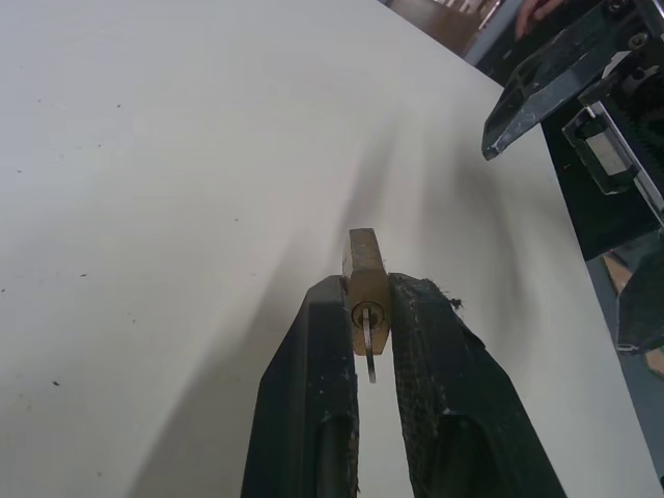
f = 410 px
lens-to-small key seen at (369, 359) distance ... 93 mm
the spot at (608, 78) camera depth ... 152 mm
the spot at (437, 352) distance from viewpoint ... 68 mm
